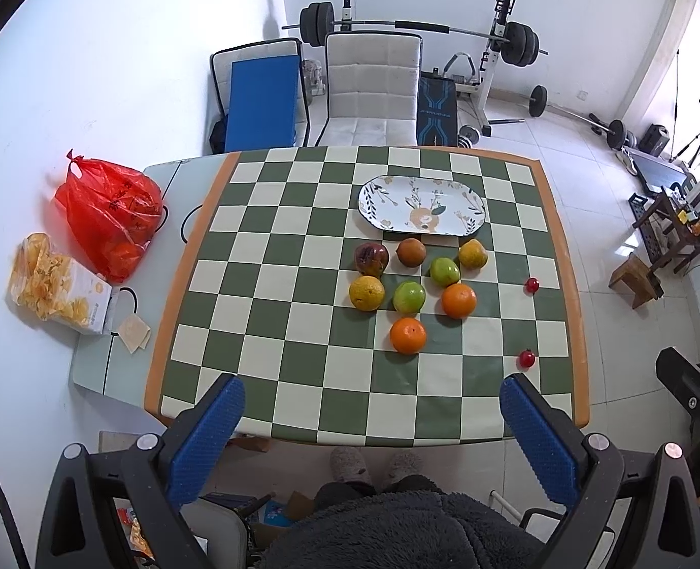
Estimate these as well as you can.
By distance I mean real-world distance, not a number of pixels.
The distance separating the point at x=105, y=234 and the point at x=509, y=359 is roughly eighty-nine centimetres.
Between the point at x=408, y=357 and the point at x=432, y=155, the object deeper in the scene is the point at x=432, y=155.
Seen from the camera, the point at x=105, y=234 lies at a depth of fifty-four centimetres.
Relative to the camera, the point at x=451, y=96 sits at a depth of one hundred seventy-four centimetres.
The point at x=509, y=359 appears at a camera distance of fifty-one centimetres.
